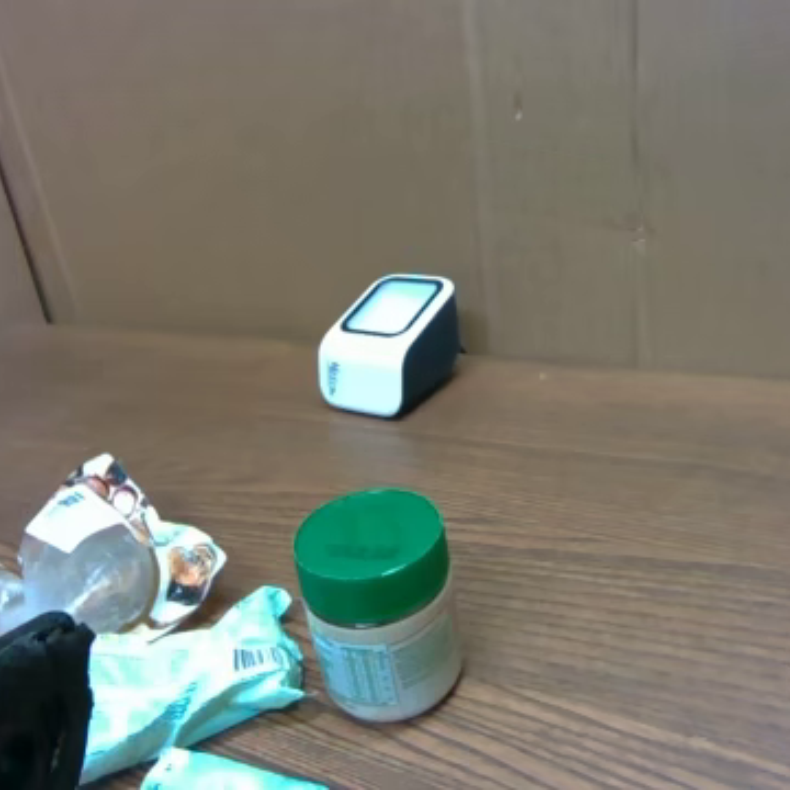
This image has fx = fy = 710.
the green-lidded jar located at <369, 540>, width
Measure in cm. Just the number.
6.1
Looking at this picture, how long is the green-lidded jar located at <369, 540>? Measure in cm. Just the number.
10.1
